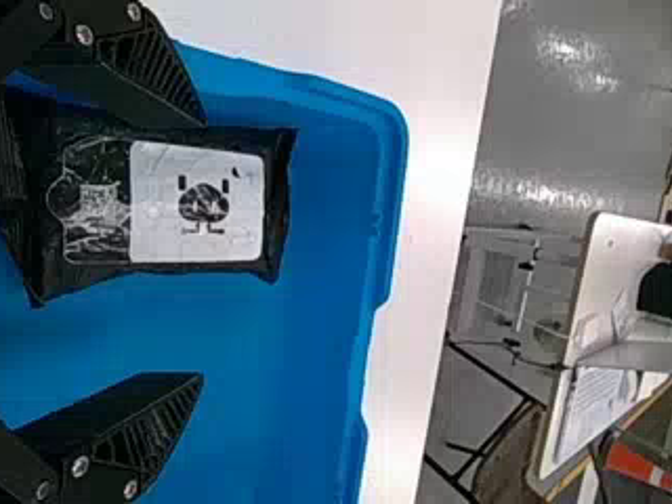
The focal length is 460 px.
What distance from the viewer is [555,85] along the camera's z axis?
2111 millimetres

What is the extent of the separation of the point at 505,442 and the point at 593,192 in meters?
1.939

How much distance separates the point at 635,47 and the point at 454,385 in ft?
7.594

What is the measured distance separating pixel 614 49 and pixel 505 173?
3.936ft

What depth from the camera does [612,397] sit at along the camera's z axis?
3.859 ft

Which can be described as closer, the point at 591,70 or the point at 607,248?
the point at 607,248

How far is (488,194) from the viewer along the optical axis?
197.1 cm

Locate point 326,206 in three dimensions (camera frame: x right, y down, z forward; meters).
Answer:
(-0.005, -0.029, 0.289)

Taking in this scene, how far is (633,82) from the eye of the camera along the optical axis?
2707 mm

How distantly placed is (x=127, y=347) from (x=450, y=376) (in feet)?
6.258

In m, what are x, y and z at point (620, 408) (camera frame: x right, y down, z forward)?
(0.832, 0.459, 1.264)

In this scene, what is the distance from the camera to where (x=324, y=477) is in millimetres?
305

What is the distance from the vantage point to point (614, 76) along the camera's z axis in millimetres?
2508

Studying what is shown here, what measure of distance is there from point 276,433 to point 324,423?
4.9cm

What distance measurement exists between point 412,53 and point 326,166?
14.0 cm

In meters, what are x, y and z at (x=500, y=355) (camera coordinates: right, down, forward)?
(0.860, 0.542, 2.309)

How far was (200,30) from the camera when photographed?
0.250 metres

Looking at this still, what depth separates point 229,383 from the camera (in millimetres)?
310

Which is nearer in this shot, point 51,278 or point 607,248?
point 51,278

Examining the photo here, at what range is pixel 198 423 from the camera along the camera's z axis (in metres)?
0.300

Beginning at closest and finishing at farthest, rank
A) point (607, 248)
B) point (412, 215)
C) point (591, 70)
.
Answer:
point (412, 215) < point (607, 248) < point (591, 70)

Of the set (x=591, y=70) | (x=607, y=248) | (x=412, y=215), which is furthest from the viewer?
(x=591, y=70)

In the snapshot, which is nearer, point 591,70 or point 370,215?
point 370,215
